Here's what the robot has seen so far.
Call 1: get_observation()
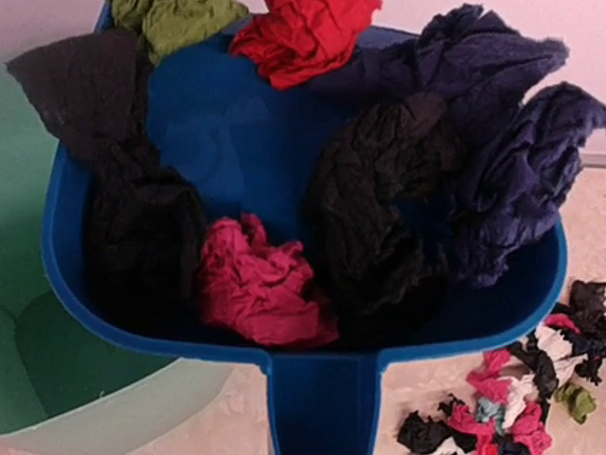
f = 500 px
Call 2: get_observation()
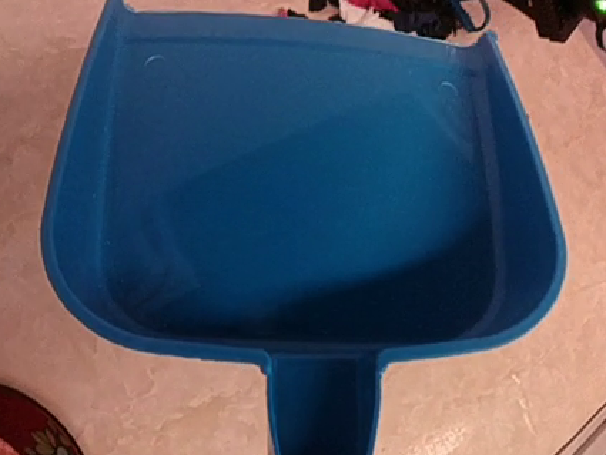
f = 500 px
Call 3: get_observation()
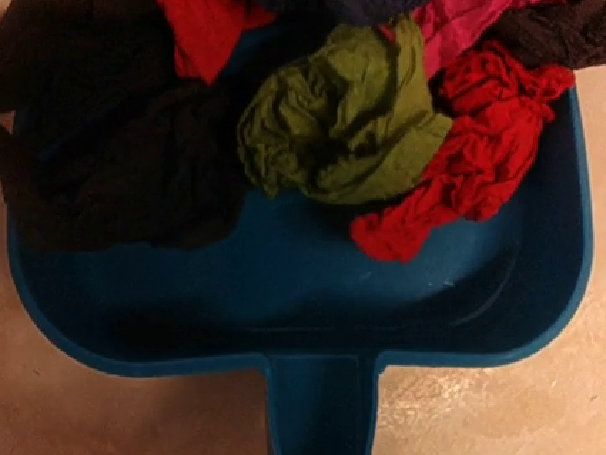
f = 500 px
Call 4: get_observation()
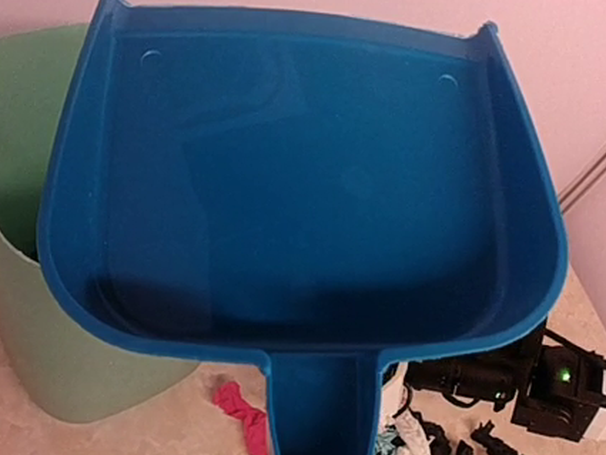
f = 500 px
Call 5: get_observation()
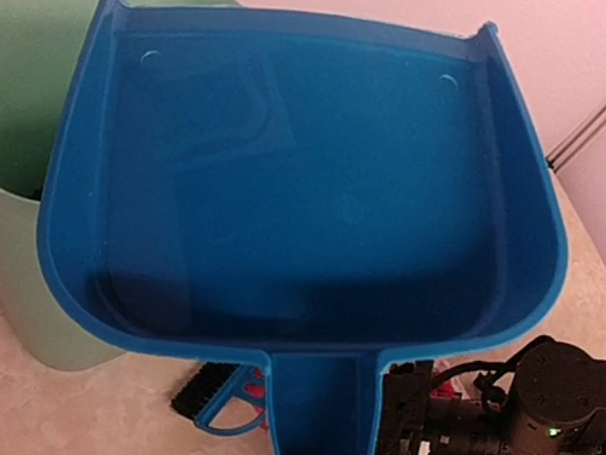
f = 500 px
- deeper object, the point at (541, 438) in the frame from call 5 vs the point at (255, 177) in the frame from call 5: point at (541, 438) in the frame from call 5
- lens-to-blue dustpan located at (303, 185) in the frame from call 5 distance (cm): 13
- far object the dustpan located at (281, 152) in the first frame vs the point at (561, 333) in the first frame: point at (561, 333) in the first frame
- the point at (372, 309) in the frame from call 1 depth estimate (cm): 12
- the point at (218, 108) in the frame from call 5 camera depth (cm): 13
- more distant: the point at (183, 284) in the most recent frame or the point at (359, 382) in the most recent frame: point at (183, 284) in the most recent frame
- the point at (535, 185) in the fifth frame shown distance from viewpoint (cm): 12
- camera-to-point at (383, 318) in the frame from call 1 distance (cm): 12
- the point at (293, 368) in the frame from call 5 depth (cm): 8
